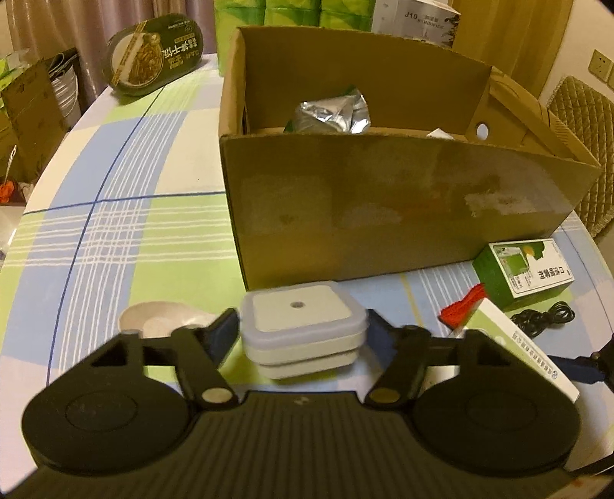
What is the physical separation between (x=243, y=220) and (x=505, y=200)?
0.17 metres

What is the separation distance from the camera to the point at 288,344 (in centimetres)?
11.6

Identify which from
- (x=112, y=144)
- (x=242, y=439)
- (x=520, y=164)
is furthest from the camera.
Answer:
(x=112, y=144)

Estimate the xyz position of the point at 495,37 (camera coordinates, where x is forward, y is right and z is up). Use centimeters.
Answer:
(49.1, 53.7, 57.2)

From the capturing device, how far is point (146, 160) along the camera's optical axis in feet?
0.92

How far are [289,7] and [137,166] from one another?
1.049 ft

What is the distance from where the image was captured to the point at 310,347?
0.12m

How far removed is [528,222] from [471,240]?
0.07 m

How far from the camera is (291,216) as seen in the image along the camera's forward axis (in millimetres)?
140

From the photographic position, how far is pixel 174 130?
0.32m

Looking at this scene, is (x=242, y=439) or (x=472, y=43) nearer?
(x=242, y=439)

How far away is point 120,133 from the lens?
314 millimetres

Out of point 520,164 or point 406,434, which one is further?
point 520,164

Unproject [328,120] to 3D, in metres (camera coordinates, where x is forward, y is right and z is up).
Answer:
(0.237, 0.024, 0.110)

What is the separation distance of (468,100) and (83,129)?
57.3cm

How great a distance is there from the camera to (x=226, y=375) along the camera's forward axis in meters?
0.16

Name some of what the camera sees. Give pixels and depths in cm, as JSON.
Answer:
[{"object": "open cardboard box", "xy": [383, 200], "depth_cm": 14.0}, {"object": "silver foil pouch", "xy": [334, 114], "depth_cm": 24.0}, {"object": "white square plug adapter", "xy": [301, 326], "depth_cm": 12.0}, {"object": "beige spoon", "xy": [161, 318], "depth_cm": 17.1}, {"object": "green tin", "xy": [153, 53], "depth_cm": 35.2}]

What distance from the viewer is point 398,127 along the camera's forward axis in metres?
0.35
